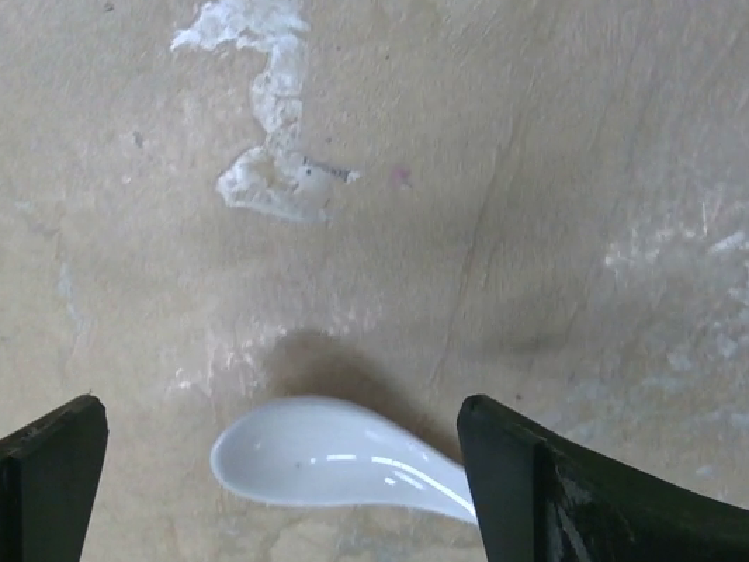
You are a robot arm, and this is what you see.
(1) From the wrist camera view, how far is the white spoon from the fingertips?
[a] 0.039 m [b] 0.068 m [c] 0.117 m [d] 0.023 m
Solution: a
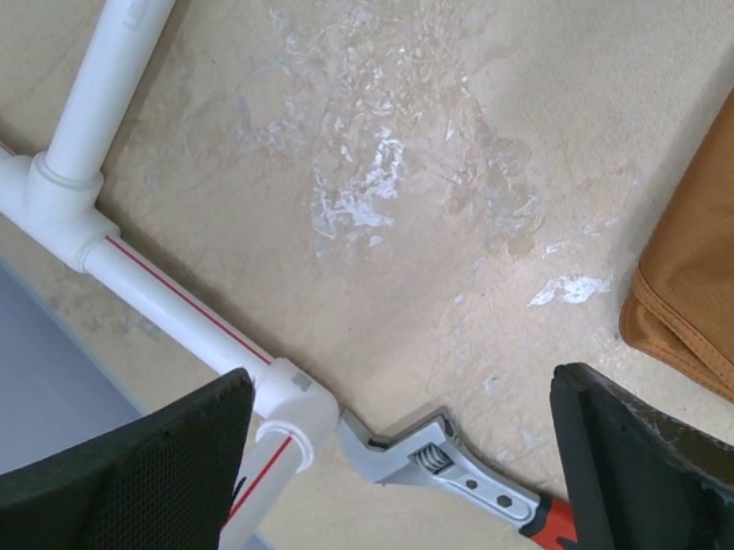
(2) From the wrist camera view, how far is the white pipe at pixel x=122, y=60 from the fingertips?
[a] 0.231 m [b] 0.055 m [c] 0.113 m [d] 0.471 m
Solution: a
